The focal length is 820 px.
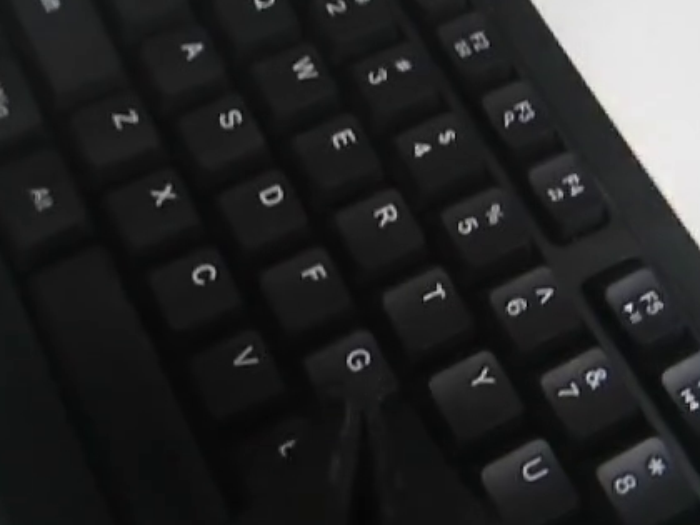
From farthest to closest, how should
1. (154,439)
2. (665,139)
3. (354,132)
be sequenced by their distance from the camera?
(665,139) → (354,132) → (154,439)

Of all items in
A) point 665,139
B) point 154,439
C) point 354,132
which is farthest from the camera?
point 665,139

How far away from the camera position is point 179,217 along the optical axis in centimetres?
16.1

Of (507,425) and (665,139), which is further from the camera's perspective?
(665,139)

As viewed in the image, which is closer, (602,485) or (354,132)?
(602,485)

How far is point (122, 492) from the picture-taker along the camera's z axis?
14.6cm

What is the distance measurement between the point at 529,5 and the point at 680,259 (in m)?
0.07

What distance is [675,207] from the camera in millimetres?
194

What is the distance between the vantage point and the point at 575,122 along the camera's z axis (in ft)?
0.57

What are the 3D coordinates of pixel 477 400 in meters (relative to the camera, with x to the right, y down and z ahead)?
(0.024, 0.026, 0.153)

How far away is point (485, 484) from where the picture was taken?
148mm

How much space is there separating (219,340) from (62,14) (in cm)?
7.9

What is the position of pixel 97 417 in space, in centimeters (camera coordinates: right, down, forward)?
(-4.6, 2.8, 15.0)

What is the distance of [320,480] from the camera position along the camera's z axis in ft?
0.29

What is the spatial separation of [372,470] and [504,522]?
61mm

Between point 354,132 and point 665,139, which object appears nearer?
point 354,132

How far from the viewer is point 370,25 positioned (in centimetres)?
17.7

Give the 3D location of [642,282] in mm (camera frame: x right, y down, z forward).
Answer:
(57, 4, 162)

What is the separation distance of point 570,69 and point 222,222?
0.08 meters

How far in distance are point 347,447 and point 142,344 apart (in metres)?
0.07

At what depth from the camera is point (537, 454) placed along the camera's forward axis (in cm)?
15.1

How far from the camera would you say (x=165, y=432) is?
149mm

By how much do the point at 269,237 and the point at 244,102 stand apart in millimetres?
30
